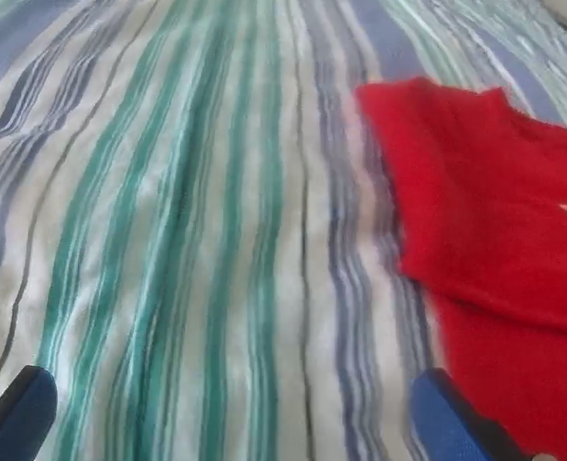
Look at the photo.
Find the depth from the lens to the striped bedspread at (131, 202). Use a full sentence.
The striped bedspread at (131, 202) lies at roughly 17.5cm from the camera.
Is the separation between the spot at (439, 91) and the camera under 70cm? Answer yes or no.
yes
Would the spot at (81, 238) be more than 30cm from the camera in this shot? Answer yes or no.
no
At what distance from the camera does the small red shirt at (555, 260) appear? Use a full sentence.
Along the camera's viewing axis, the small red shirt at (555, 260) is 23.9cm out.
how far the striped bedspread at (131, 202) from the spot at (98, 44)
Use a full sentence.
The striped bedspread at (131, 202) and the spot at (98, 44) are 15.9cm apart.
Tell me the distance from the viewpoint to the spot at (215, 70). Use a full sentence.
Seen from the camera, the spot at (215, 70) lies at a depth of 27.2cm.
